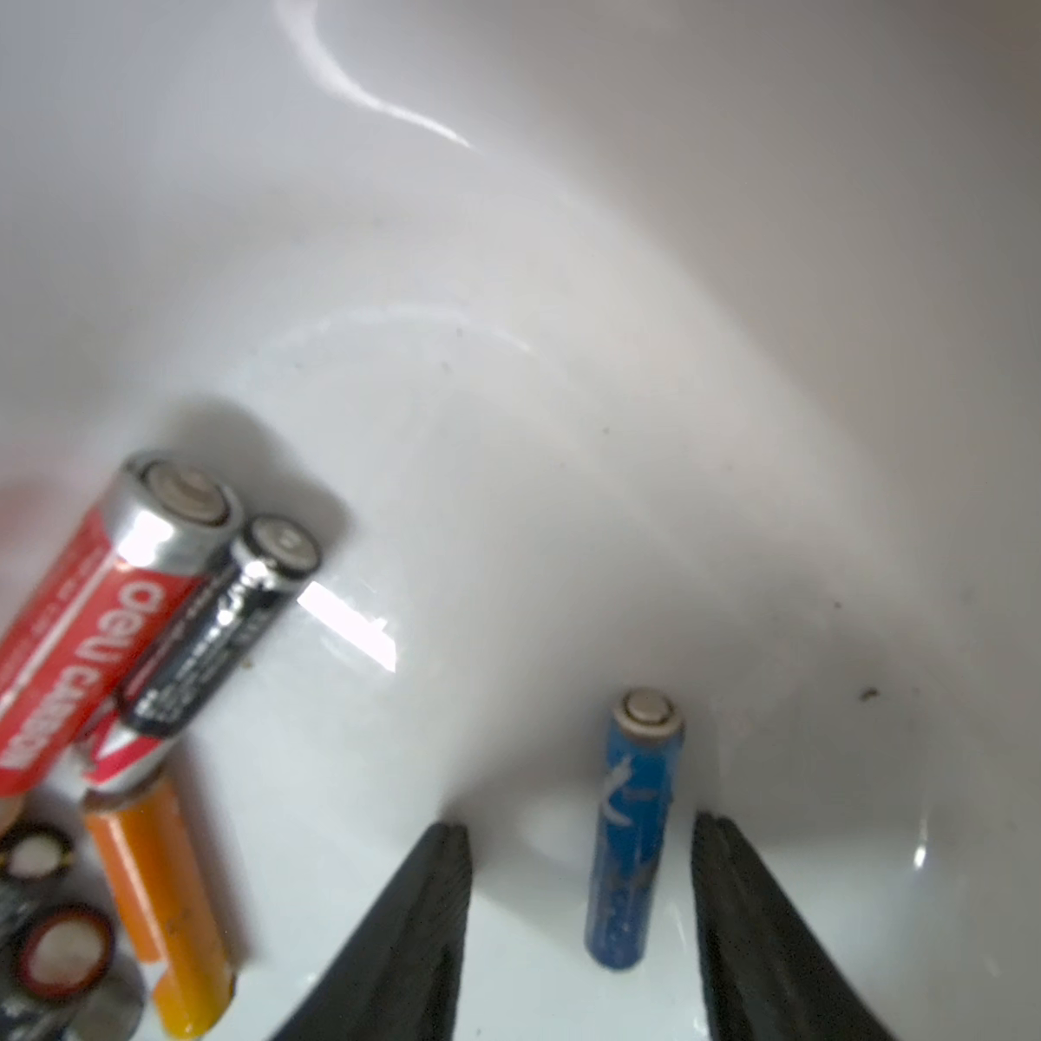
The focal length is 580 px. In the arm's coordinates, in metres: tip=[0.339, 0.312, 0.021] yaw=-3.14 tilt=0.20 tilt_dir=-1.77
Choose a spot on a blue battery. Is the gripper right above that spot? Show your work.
Blue battery: at (631, 829)
Where the gripper would land: (586, 850)
Gap right in the image ≈ 0.006 m
Gap up in the image ≈ 0.011 m
Image right, in the arm's axes = (cos(yaw), sin(yaw)) = (cos(-3.14), sin(-3.14)) = (-1.000, -0.002)
Image up, in the arm's axes = (-sin(yaw), cos(yaw)) = (0.002, -1.000)
Move = gap right × image right + gap up × image up = 0.006 × (-1.000, -0.002) + 0.011 × (0.002, -1.000) = (-0.006, -0.011) m
New position = tip + move = (0.339, 0.312) + (-0.006, -0.011) = (0.333, 0.301) m
Distance to move = √((-0.006)² + (-0.011)²) = 0.013 m
Lined up (within 0.02 m)? 0.013 < 0.02, so yes
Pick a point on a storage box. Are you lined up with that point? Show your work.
Storage box: at (843, 406)
Where the gripper would land: (586, 850)
Gap right in the image ≈ 0.034 m
Gap up in the image ≈ 0.067 m
Image right, in the arm's axes = (cos(yaw), sin(yaw)) = (cos(-3.14), sin(-3.14)) = (-1.000, -0.002)
Image up, in the arm's axes = (-sin(yaw), cos(yaw)) = (0.002, -1.000)
Move = gap right × image right + gap up × image up = 0.034 × (-1.000, -0.002) + 0.067 × (0.002, -1.000) = (-0.034, -0.067) m
New position = tip + move = (0.339, 0.312) + (-0.034, -0.067) = (0.305, 0.245) m
Distance to move = √((-0.034)² + (-0.067)²) = 0.075 m
Lined up (within 0.02 m)? 0.075 ≥ 0.02, so no
